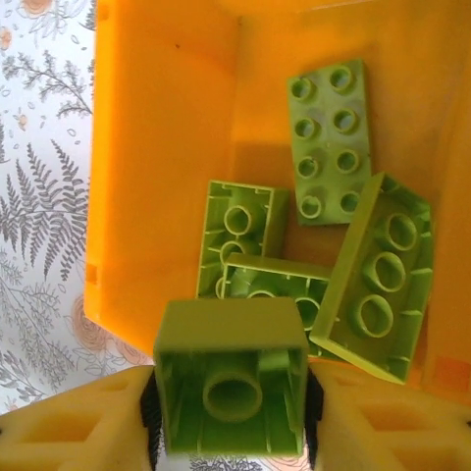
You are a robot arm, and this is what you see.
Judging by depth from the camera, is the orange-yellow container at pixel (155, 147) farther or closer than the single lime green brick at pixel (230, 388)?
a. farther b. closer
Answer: a
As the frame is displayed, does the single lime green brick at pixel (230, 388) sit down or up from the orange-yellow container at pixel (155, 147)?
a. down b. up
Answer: a
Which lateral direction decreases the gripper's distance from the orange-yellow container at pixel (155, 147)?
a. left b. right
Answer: a
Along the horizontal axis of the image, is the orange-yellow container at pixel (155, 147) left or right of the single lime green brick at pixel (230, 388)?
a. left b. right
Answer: a
